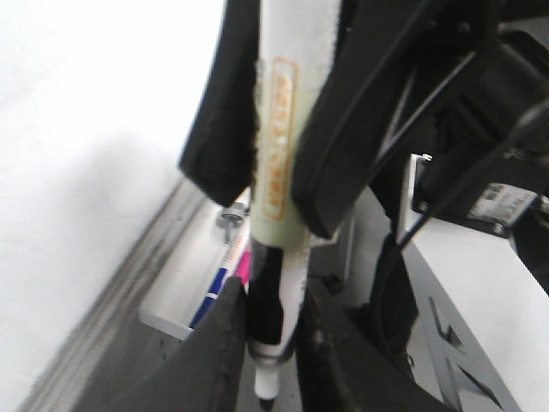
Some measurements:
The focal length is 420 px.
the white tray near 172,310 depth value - 15 in
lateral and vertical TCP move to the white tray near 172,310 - left by 3 in, down by 6 in
